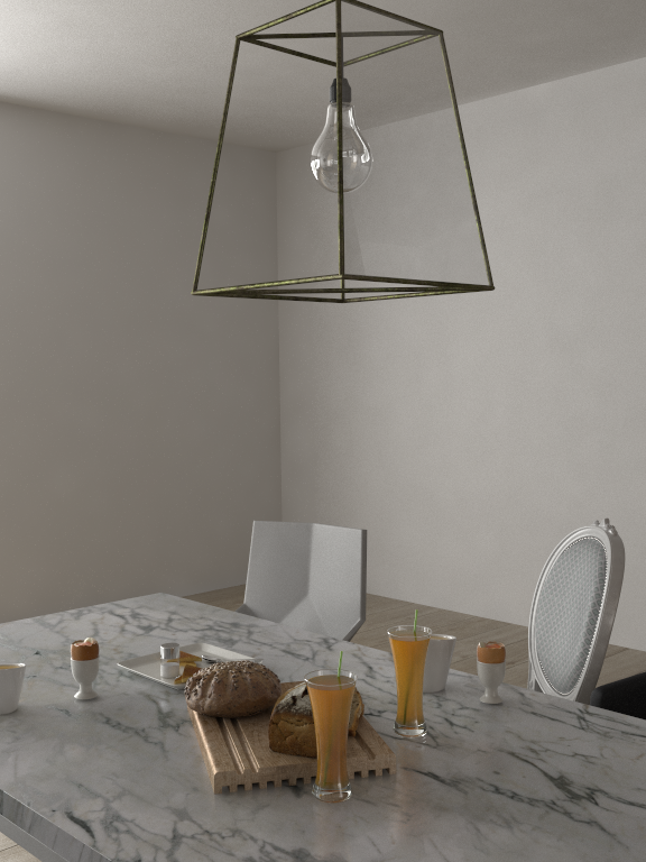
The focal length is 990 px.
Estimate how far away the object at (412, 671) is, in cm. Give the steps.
Edges: (415, 619), (415, 737)
Actual size ~ 18.5 cm
Size in the image = 737 - 619 = 118 px
Depth = focal length * actual size / size in the image = 990 * 18.5 / 118 = 155.2 cm
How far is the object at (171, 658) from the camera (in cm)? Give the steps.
Edges: (169, 642), (171, 679)
Actual size ~ 7.0 cm
Size in the image = sqrt((171 - 169)**2 + (679 - 642)**2) = 37 px
Depth = focal length * actual size / size in the image = 990 * 7.0 / 37 = 187.3 cm
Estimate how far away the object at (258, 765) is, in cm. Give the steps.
Edges: (200, 750), (395, 759)
Actual size ~ 30.7 cm
Size in the image = sqrt((395 - 200)**2 + (759 - 750)**2) = 195 px
Depth = focal length * actual size / size in the image = 990 * 30.7 / 195 = 155.9 cm
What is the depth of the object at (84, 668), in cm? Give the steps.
Edges: (84, 639), (85, 700)
Actual size ~ 10.8 cm
Size in the image = sqrt((85 - 84)**2 + (700 - 639)**2) = 61 px
Depth = focal length * actual size / size in the image = 990 * 10.8 / 61 = 175.3 cm
